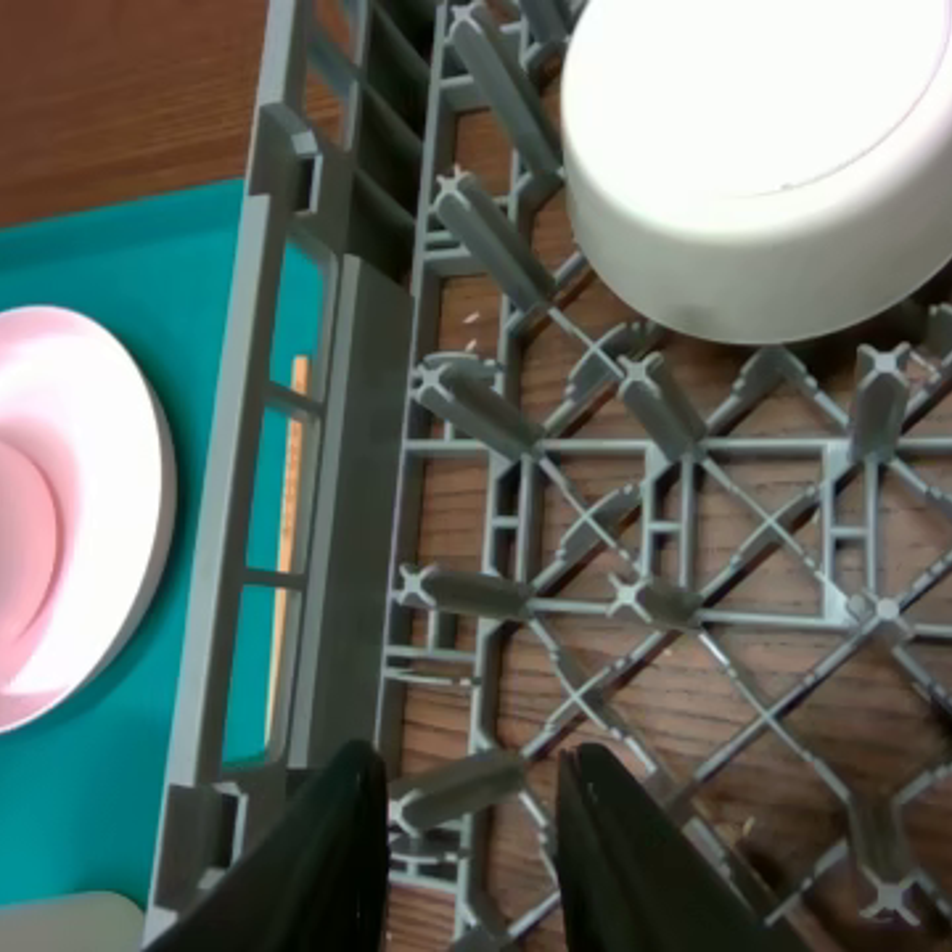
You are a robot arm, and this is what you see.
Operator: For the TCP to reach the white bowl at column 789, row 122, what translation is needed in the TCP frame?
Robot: 7.1 centimetres right; 6.3 centimetres up; 13.5 centimetres forward
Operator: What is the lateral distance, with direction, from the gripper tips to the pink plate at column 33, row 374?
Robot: 20.3 centimetres left
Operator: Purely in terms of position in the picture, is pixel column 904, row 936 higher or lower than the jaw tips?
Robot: lower
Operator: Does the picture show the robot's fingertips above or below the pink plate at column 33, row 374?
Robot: below
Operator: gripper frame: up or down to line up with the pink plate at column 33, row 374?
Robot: down
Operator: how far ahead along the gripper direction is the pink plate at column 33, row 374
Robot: 30.4 centimetres
